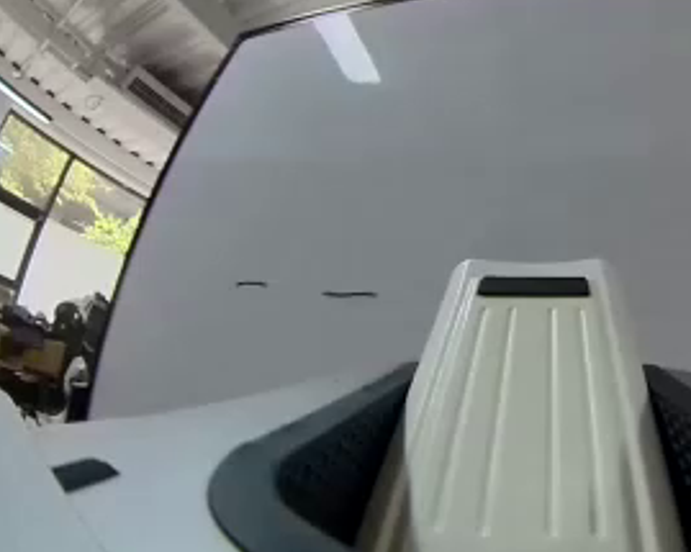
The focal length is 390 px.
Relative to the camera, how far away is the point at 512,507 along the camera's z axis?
64mm

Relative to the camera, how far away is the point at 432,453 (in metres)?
0.075

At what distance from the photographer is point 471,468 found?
7.0 cm

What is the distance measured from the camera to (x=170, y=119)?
2.915m

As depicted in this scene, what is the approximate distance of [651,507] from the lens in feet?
0.175

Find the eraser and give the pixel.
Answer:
(522, 437)

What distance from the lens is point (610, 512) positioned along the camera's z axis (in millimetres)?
56

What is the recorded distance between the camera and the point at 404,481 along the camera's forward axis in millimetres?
74

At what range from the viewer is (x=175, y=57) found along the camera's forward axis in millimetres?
2568
